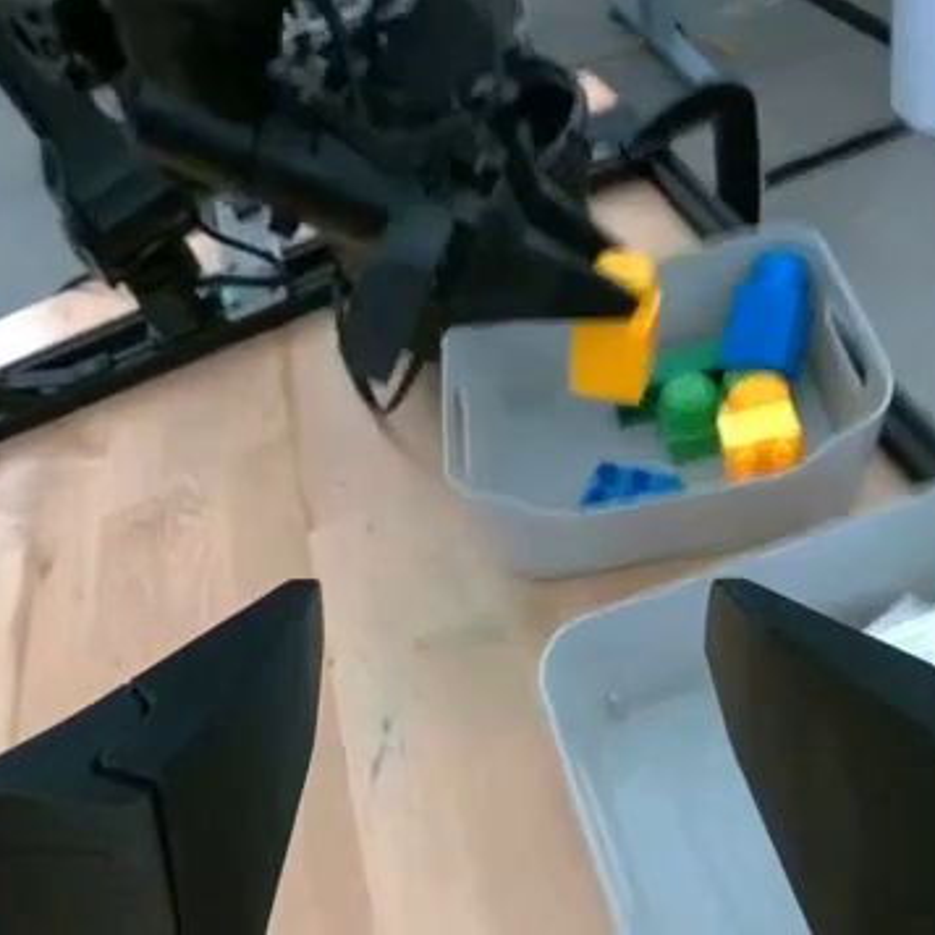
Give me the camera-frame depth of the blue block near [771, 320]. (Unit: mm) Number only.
412
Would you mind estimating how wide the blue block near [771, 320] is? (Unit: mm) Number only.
38
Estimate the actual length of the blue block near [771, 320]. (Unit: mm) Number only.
61
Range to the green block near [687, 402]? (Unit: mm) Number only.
426
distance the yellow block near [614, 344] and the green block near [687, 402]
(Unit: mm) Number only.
95
